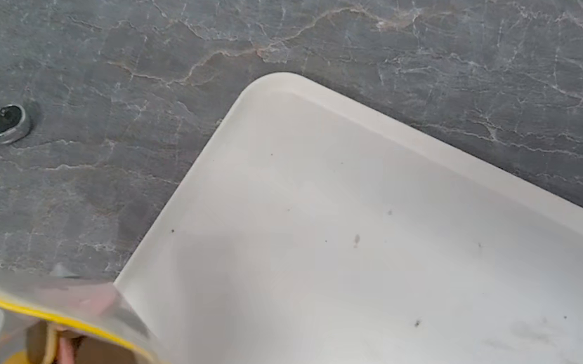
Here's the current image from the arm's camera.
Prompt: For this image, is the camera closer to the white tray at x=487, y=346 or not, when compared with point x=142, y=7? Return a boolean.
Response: true

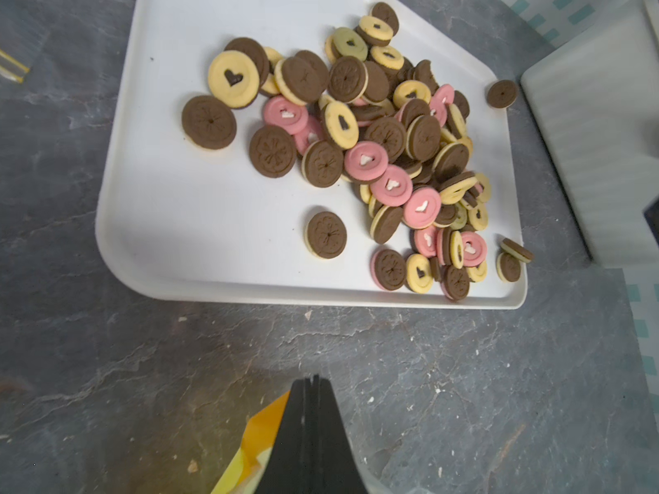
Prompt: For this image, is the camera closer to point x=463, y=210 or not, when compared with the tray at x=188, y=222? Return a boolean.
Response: false

